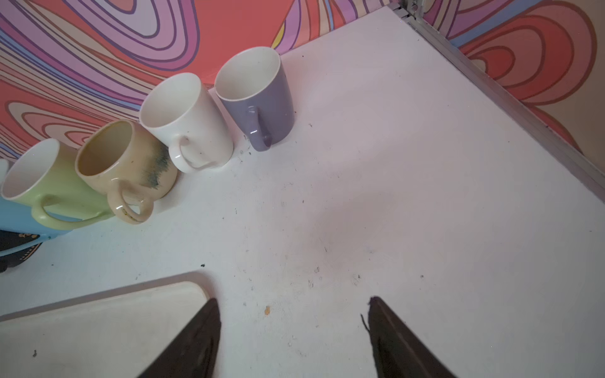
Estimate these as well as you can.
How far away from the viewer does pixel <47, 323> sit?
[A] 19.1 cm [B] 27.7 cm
[B]
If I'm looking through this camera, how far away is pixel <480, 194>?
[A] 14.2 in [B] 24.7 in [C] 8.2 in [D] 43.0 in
[C]
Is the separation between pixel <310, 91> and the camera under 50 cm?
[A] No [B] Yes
[B]
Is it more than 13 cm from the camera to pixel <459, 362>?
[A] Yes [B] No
[A]
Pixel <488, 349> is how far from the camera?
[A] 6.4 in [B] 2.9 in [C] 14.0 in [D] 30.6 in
[A]
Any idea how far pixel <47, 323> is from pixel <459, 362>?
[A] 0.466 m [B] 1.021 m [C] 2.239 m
[A]
